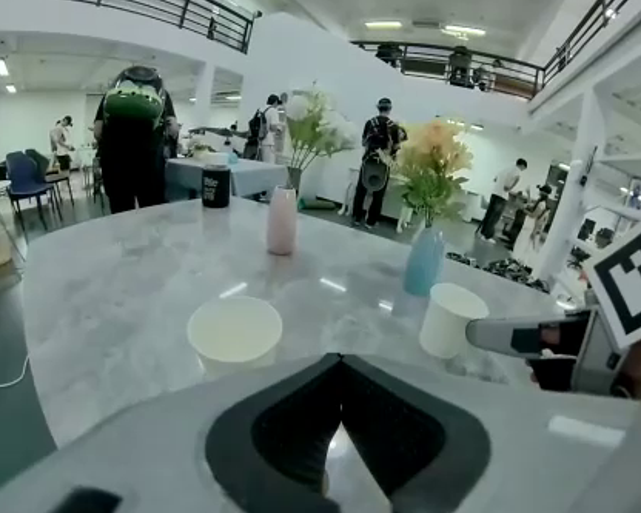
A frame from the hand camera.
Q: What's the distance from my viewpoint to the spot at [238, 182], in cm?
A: 134.9
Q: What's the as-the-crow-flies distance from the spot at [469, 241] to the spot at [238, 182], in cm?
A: 374.6
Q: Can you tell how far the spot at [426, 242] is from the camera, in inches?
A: 13.9
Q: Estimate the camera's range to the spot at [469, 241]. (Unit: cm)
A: 351.8
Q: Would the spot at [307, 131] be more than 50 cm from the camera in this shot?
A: no
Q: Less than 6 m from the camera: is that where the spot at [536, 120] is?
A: yes
